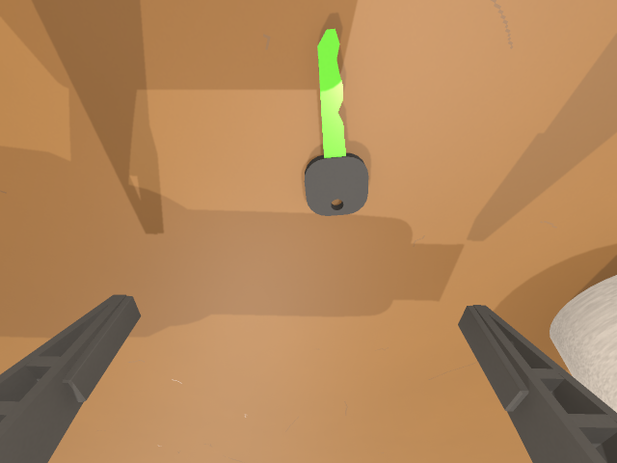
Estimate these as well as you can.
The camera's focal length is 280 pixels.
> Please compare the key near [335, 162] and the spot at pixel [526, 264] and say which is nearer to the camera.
the key near [335, 162]
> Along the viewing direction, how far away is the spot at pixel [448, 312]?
approximately 123 millimeters
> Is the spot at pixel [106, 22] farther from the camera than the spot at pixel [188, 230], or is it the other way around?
the spot at pixel [188, 230]
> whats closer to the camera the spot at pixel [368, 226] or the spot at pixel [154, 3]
the spot at pixel [154, 3]
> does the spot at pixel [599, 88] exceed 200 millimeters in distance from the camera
no
